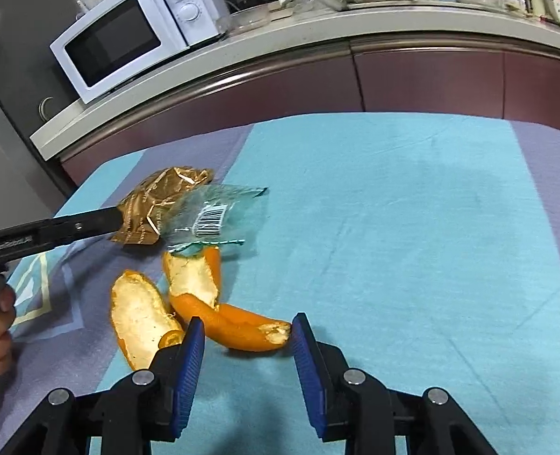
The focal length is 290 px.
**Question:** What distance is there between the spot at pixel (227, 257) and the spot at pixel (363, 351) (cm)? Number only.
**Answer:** 10.1

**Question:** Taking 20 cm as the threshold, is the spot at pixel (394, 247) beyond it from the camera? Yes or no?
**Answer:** No

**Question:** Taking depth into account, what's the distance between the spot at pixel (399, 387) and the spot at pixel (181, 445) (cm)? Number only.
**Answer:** 10.2

